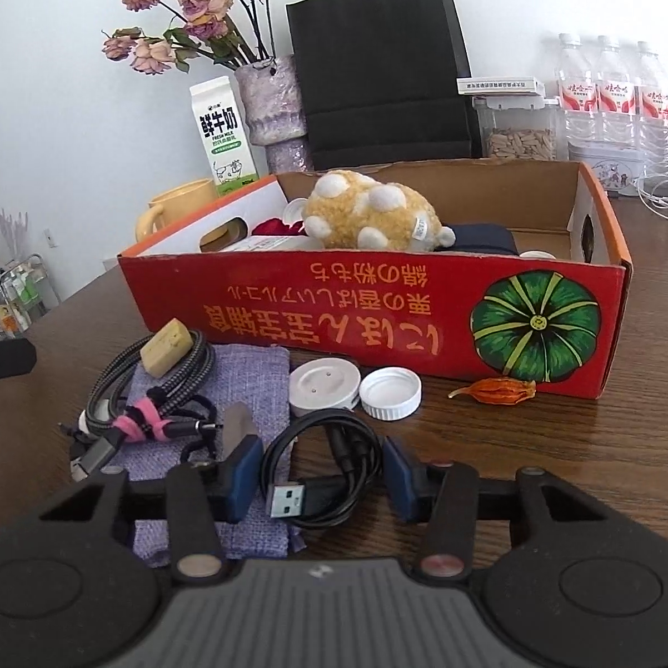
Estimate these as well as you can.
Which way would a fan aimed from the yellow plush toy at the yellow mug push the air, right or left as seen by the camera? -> left
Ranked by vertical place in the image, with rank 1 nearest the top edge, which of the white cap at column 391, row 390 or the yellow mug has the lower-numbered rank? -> the yellow mug
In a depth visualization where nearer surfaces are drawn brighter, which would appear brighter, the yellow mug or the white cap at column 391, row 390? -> the white cap
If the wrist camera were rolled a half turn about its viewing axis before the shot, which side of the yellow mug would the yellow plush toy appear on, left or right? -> left
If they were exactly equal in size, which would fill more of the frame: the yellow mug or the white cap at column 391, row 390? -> the white cap
